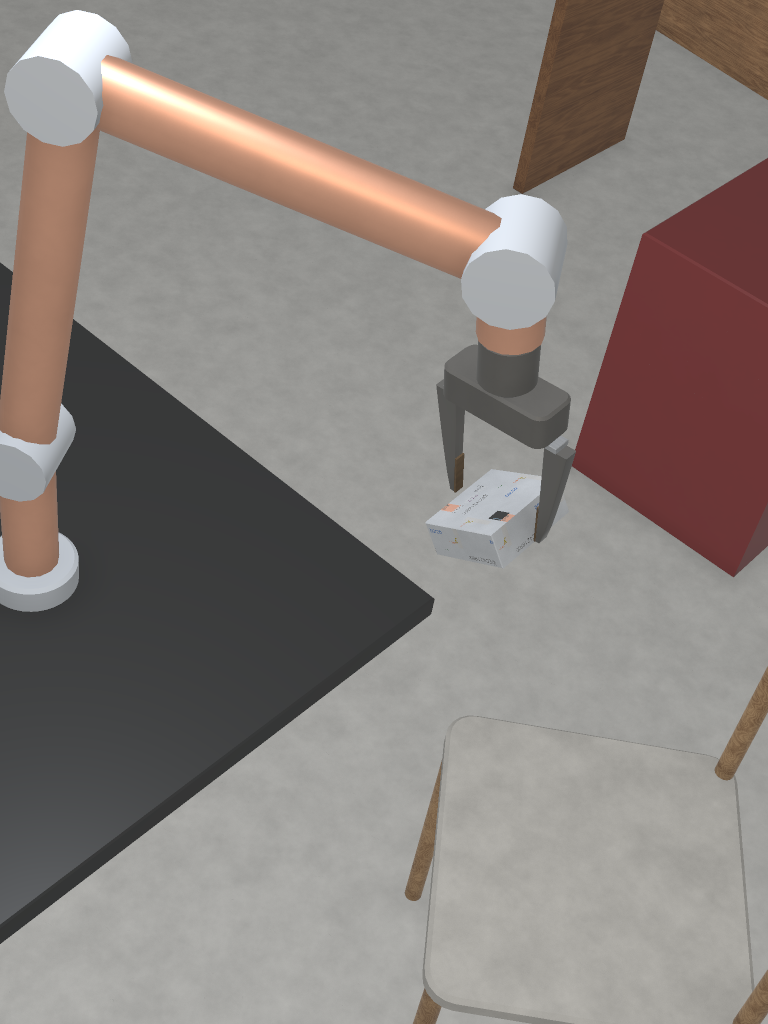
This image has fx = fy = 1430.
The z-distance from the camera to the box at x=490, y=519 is 1.3 m.
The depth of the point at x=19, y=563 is 1.5 m.
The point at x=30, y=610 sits 1.5 m from the camera.
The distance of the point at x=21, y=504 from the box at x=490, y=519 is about 0.5 m.
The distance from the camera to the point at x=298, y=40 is 4.3 m.
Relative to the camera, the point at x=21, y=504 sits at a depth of 1.4 m.
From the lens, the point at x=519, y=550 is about 1.3 m away.
